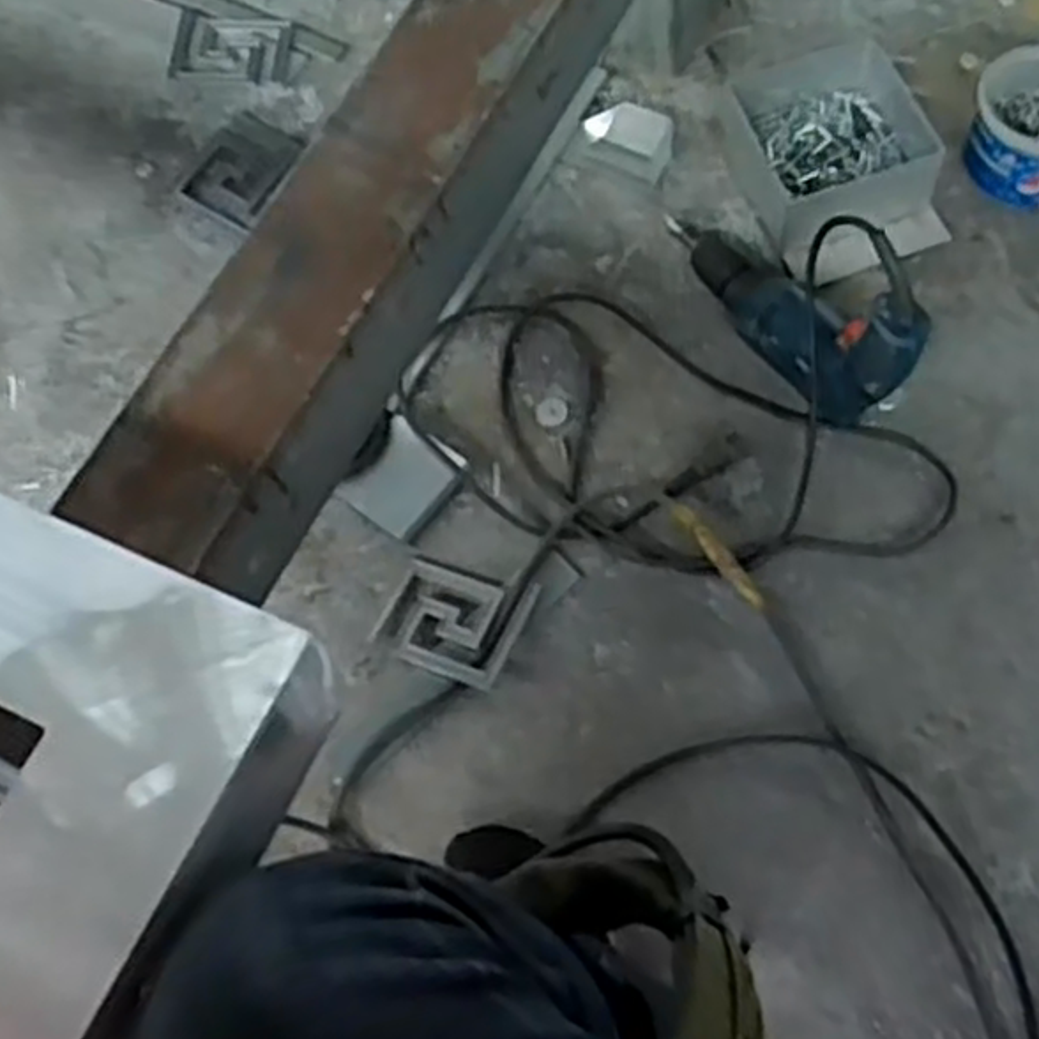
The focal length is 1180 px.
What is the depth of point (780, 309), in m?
0.937
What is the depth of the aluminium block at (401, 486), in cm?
100.9
